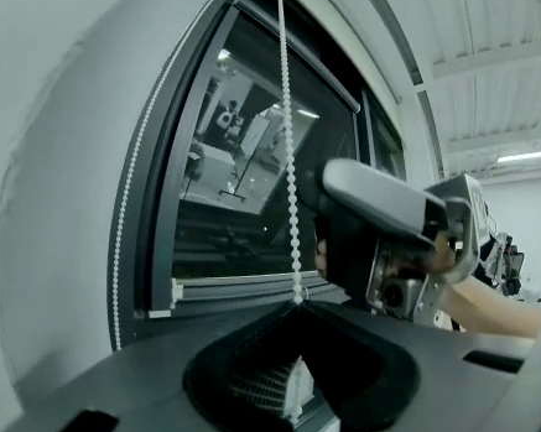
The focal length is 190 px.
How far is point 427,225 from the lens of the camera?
105 mm

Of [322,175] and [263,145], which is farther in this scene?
[263,145]

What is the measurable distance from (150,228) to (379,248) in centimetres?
30.0

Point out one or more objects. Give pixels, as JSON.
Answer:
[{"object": "chain", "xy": [291, 178]}]

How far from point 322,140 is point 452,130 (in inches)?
101.22

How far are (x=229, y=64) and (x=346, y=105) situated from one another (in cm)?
50.8

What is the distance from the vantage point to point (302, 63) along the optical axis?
0.49 metres

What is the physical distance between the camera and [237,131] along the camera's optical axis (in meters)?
0.37

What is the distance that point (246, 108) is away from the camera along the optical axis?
0.39m

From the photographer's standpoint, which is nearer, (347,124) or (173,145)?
(173,145)

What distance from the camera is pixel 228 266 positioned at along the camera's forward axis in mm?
345

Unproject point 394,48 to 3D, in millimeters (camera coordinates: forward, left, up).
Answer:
(768, -754, 1074)

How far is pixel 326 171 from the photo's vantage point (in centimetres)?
9.9

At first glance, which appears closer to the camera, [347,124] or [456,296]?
[456,296]

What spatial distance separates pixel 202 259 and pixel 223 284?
0.191 ft

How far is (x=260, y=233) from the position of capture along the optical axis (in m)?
0.40

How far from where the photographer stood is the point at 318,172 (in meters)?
0.10

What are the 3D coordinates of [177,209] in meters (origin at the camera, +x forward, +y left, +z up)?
(0.280, 0.145, 0.009)
